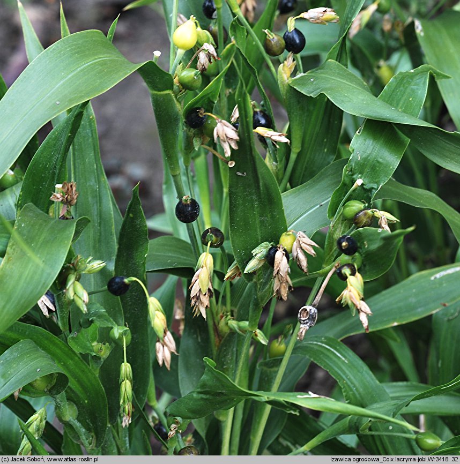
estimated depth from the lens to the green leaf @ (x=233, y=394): 28.2 cm
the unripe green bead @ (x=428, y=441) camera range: 28.6 cm
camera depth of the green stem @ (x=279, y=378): 30.9 cm
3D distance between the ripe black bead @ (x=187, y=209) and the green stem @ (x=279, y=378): 7.8 cm
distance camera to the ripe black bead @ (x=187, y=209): 27.7 cm
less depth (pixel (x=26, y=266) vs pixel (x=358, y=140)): Pixel (x=26, y=266)
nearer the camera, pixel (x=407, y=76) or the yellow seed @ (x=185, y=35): The yellow seed @ (x=185, y=35)
